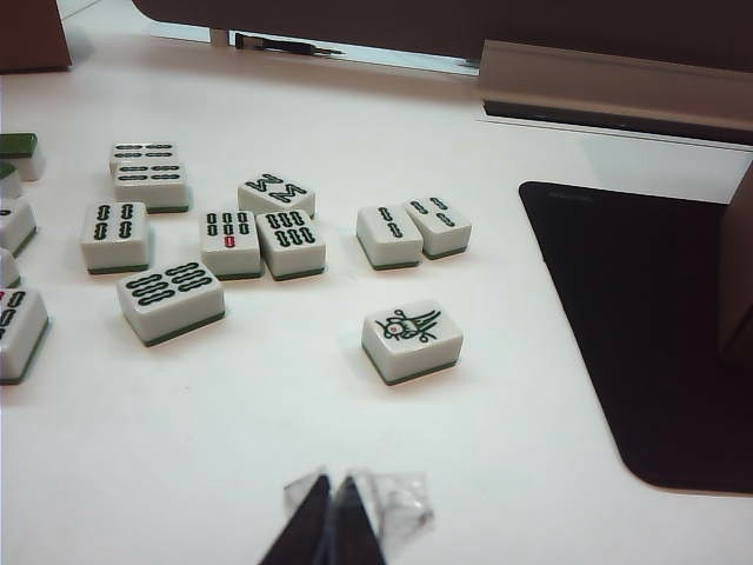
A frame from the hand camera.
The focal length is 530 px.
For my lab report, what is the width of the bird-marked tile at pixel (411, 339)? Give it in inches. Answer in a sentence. The bird-marked tile at pixel (411, 339) is roughly 1.9 inches across.
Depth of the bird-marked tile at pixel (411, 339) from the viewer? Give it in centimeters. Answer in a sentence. The camera is separated from the bird-marked tile at pixel (411, 339) by 26.4 centimeters.
